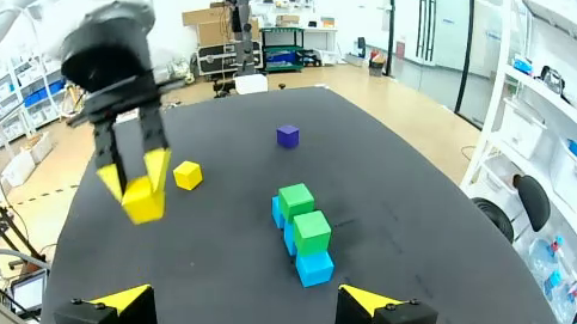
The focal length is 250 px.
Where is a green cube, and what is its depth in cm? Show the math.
Pixel: (312, 227)
Endpoints: (308, 213), (316, 252)
Size in the image = sqrt((316 - 308)^2 + (252 - 213)^2) = 40 px
Physical size ≈ 4.0 cm
Distance = focal length * physical size / size in the image = 250 * 4.0 / 40 = 25.0 cm
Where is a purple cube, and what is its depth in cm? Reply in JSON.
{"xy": [288, 134], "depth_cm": 43.7}
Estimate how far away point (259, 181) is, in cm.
38.8
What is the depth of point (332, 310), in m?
0.226
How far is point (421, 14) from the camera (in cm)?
246.4
